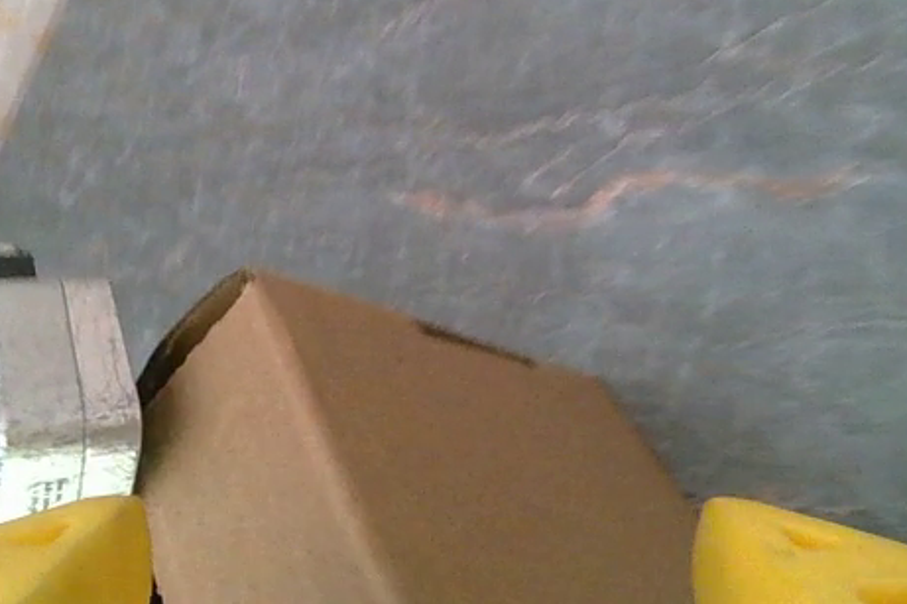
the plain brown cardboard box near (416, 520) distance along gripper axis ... 0.02 m
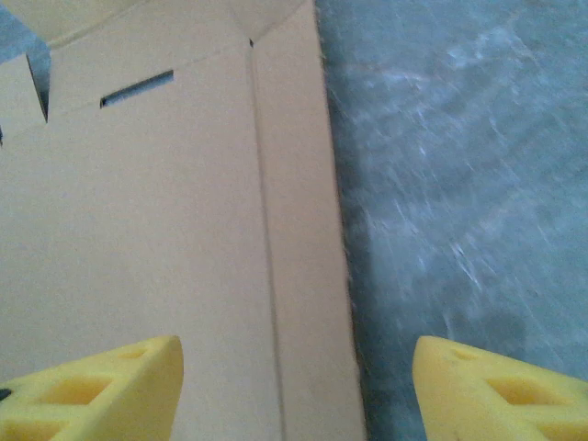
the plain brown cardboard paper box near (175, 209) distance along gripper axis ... 0.11 m
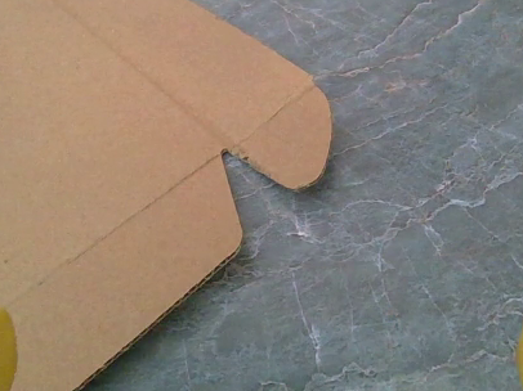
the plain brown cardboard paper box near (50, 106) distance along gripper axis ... 0.16 m
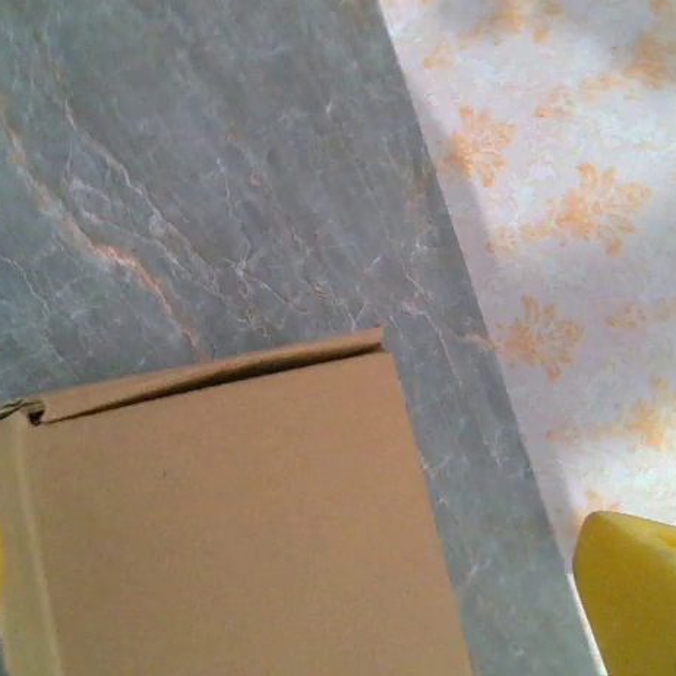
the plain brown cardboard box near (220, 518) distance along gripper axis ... 0.06 m
